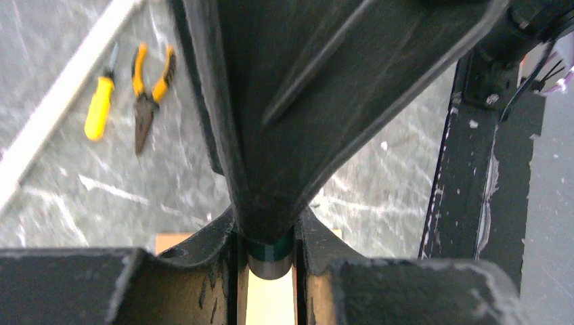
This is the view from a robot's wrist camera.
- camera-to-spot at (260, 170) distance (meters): 0.074
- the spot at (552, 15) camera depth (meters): 0.319
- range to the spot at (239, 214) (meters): 0.086
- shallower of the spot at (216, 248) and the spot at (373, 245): spot at (216, 248)
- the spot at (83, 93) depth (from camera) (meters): 0.406
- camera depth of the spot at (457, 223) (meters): 0.361
